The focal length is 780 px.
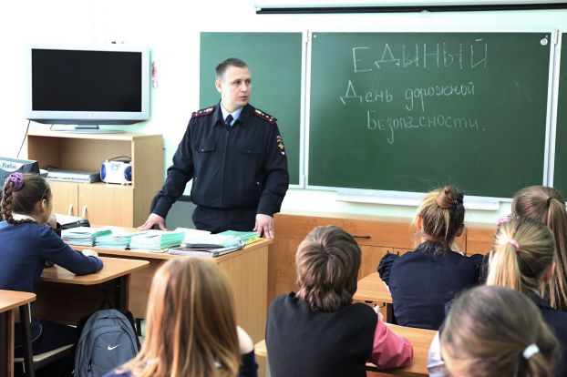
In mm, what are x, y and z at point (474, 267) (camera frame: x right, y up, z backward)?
(728, -301, -2977)

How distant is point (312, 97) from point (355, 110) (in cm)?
35

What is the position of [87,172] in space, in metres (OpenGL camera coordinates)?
(-1.61, 0.13, -6.40)

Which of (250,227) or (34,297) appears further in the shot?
(250,227)

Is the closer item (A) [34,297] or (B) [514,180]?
(A) [34,297]

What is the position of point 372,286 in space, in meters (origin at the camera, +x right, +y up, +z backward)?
(0.42, -0.46, -3.66)

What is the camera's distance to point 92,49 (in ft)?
20.5

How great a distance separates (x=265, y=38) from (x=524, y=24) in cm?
186

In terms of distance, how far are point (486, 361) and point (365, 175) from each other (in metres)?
4.24

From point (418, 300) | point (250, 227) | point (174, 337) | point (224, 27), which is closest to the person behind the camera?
point (174, 337)

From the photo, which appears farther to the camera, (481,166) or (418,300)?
(481,166)

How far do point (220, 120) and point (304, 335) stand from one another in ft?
8.52

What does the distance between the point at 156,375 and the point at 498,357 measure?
28.9 inches

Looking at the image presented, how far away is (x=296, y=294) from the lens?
2465mm

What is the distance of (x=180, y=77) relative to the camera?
246 inches

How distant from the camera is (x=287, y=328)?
7.83ft

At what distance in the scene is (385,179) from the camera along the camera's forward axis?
18.7 ft

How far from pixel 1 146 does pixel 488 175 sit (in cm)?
417

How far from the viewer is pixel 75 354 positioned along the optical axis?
355cm

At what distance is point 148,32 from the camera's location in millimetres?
6340

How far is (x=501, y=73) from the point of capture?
17.5ft

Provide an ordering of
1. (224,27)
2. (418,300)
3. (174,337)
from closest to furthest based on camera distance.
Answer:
(174,337), (418,300), (224,27)

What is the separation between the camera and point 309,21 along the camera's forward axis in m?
5.77
